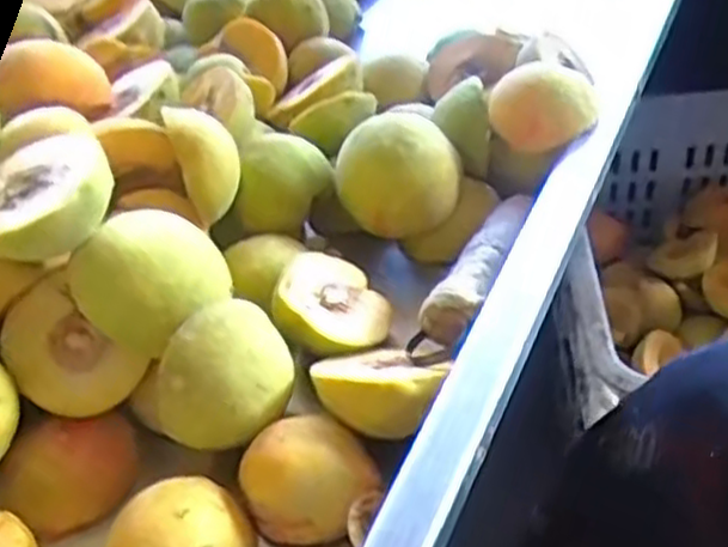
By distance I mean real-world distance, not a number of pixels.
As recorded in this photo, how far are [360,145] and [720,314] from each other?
1.439 feet

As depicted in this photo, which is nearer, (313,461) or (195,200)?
(313,461)

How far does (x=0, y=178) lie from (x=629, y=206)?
63.5cm

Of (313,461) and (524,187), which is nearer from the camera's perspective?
(313,461)

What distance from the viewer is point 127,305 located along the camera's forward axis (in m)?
0.355

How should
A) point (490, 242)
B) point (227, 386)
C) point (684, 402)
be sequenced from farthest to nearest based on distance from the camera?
point (490, 242) → point (227, 386) → point (684, 402)

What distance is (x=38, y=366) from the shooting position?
14.48 inches

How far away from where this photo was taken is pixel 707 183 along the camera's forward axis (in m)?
0.821

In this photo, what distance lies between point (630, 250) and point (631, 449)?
1.919 ft

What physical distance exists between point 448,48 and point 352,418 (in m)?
0.292

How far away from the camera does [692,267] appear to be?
75.8cm

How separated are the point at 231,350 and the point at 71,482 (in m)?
0.089

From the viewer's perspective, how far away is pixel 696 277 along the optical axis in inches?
29.72

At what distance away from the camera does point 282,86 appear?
56.8 centimetres

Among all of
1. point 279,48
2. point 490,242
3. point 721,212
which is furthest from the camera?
point 721,212

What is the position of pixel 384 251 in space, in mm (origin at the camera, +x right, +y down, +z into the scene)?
(11, -12, 476)

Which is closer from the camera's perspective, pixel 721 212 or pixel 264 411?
pixel 264 411

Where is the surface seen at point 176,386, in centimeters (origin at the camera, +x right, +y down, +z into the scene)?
(-7.5, 4.5, 34.6)

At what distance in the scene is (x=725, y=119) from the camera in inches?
30.56

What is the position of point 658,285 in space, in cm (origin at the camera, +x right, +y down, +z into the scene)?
(25.6, 1.0, 73.3)

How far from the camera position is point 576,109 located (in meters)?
0.439

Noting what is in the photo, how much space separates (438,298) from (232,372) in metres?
0.094

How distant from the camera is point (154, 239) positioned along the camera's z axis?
0.366 meters
